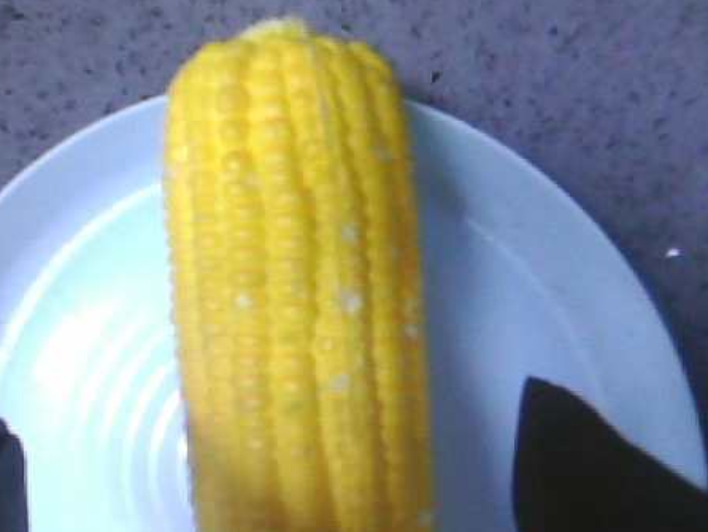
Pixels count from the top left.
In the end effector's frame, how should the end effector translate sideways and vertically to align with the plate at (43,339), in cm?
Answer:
Left: 6.0 centimeters / down: 2.1 centimeters.
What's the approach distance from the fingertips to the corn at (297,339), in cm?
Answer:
About 2.9 centimeters.
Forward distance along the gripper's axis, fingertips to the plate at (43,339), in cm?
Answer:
About 8.5 centimeters.
